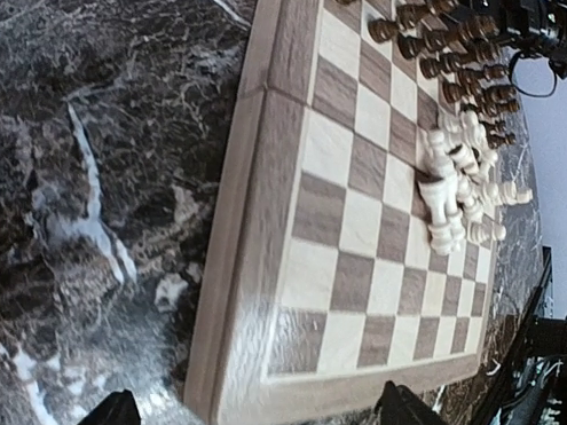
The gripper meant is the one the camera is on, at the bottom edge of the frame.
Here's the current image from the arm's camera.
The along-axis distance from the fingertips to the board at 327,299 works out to 79 mm.
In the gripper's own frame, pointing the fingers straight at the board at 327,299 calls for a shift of 32 mm right and 24 mm down.
